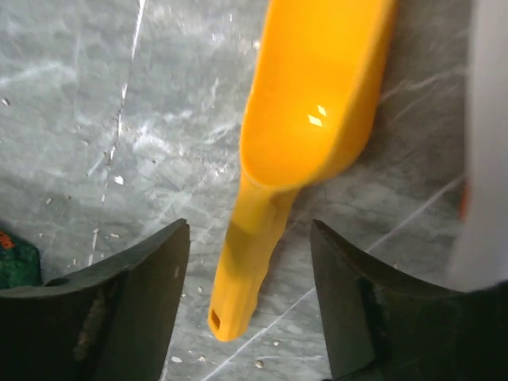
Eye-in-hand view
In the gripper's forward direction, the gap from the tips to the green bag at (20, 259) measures 21 mm.
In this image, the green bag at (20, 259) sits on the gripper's left.
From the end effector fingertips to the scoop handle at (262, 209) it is 14 mm.
